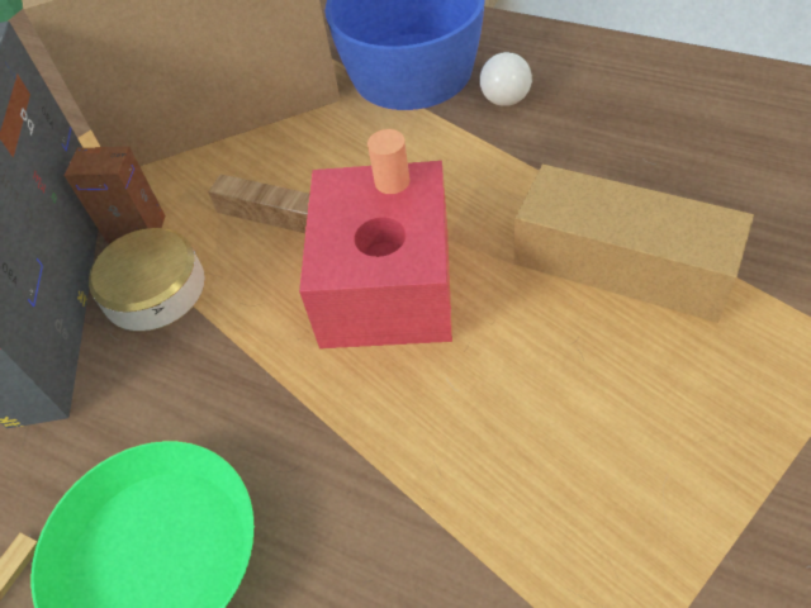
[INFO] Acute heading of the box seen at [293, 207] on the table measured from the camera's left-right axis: 21°
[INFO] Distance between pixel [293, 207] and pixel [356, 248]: 0.119 m
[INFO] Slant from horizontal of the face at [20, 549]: 1°
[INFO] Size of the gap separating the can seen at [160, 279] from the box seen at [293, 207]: 0.051 m
